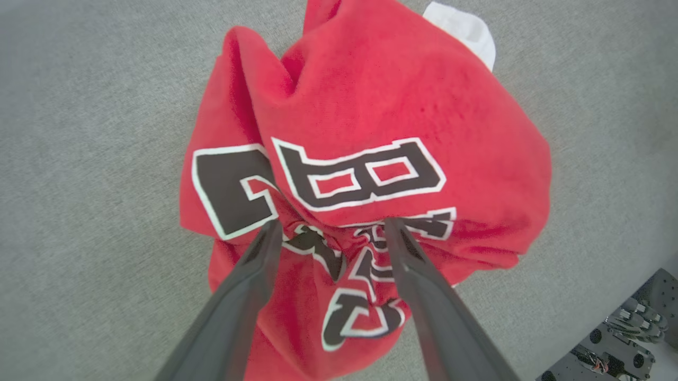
- If I drew a straight line from the spot at pixel (x=596, y=24) to the spot at pixel (x=621, y=198), how long would it be (mm)?
= 168
- Using depth, how far is the spot at pixel (x=80, y=225) from the spot at pixel (x=67, y=90) (mm)?
= 107
- Who's farther from the camera here, the spot at pixel (x=80, y=225) or the spot at pixel (x=99, y=44)?
= spot at pixel (x=99, y=44)
- How far off is the spot at pixel (x=67, y=90) from whoever took this picture (mm)?
= 188
- Need the farther of the spot at pixel (x=67, y=203) and the spot at pixel (x=621, y=198) from the camera.
= spot at pixel (x=621, y=198)
- Tell me the distance between the camera and the spot at pixel (x=596, y=24). Measure in mm.
= 231
- The spot at pixel (x=272, y=26) is less than 300 mm from camera, true? Answer yes or no.
= Yes.
